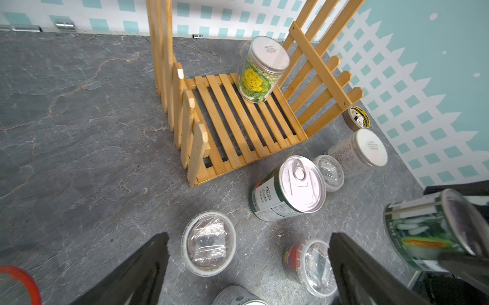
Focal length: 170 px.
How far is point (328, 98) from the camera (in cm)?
34.8
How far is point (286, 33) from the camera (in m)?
0.64
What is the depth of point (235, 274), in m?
0.26
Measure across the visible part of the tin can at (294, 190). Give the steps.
Physical size ≈ 12.8 cm
Endpoints: (258, 219), (319, 171)
Size in pixels = √((319 − 258)² + (219 − 171)²) = 78 px
